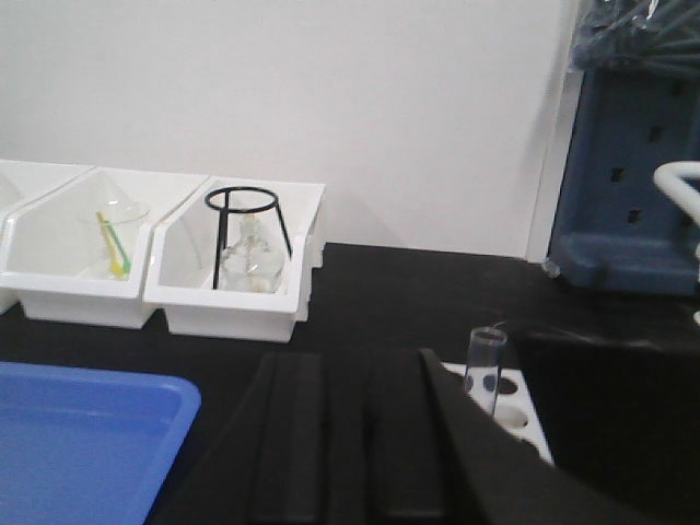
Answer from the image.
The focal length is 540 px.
Give me the range from the camera to the surface at (534, 139). Measure in millimetres.
approximately 723 mm
Which is the more distant of the surface at (608, 436) and the surface at (244, 70)?
the surface at (244, 70)
distance camera the surface at (564, 18)
Measure in millimetres.
approximately 661 mm
How far is the surface at (333, 162) from where the picture was taken? Measure in millimetres.
approximately 764 mm
please estimate depth for the surface at (488, 292)
Measure in millimetres.
approximately 691 mm
I'd like the distance from the camera to the surface at (79, 224). Measure in millimetres.
approximately 661 mm
